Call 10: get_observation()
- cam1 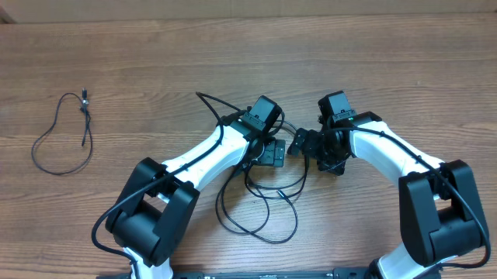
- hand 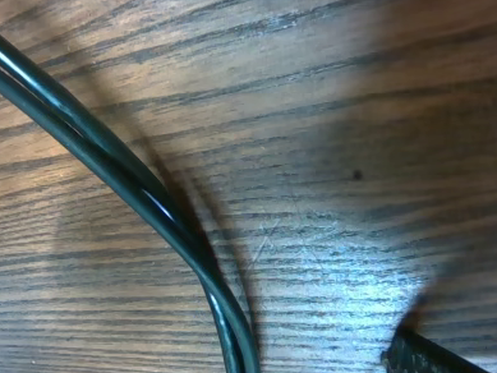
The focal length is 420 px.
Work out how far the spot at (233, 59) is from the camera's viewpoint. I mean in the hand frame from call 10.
Approximately 8.1 cm.
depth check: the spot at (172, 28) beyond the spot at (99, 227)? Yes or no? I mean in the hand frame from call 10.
No.
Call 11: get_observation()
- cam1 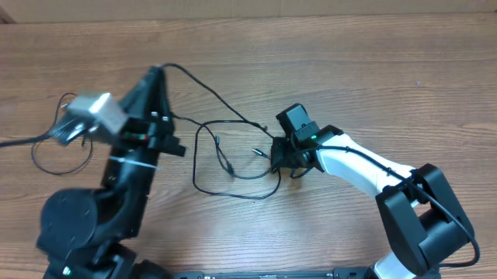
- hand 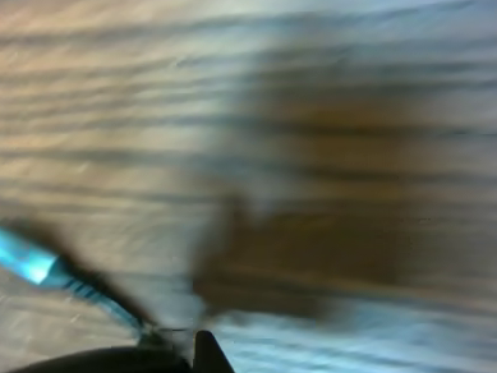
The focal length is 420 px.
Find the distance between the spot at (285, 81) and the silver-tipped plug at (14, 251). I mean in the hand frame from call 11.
Approximately 9.3 cm.
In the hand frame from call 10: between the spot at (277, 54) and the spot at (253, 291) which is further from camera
The spot at (253, 291).
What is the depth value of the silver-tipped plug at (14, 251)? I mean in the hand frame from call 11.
Approximately 11.7 cm.
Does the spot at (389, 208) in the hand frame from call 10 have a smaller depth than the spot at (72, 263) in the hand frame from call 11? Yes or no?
Yes.
